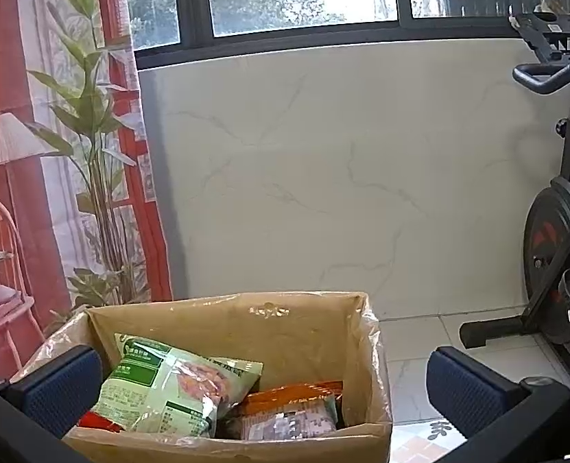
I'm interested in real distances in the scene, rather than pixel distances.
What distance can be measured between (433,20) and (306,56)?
474 mm

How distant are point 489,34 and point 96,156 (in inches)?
52.93

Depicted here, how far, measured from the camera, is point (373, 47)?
61.74 inches

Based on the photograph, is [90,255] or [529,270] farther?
[529,270]

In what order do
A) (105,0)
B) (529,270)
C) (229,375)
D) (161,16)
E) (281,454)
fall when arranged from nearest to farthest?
1. (281,454)
2. (229,375)
3. (105,0)
4. (529,270)
5. (161,16)

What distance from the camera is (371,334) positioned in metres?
0.403

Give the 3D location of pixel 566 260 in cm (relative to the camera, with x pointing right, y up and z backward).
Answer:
(77.5, -8.3, -125.3)

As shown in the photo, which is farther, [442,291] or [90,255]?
[442,291]

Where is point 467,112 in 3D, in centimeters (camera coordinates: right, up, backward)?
(61.0, 39.1, -159.6)

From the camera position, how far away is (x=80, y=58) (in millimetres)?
1268

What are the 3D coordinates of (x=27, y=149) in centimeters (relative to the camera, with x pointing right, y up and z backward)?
(-64.5, 20.5, -115.9)

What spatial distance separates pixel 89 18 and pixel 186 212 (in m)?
0.765

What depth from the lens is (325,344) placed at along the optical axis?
48.6 centimetres

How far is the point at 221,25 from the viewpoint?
1728mm

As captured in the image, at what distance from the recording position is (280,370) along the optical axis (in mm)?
497

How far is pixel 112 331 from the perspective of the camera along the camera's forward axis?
19.88 inches

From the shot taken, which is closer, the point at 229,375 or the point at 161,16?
the point at 229,375

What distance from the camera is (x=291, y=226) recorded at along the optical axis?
177.0 centimetres

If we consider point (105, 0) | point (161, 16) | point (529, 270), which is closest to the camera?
point (105, 0)

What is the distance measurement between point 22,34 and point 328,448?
4.042 feet

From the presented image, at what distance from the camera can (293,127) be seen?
5.474 feet

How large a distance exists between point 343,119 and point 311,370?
1.269 metres

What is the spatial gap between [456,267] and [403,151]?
18.17 inches
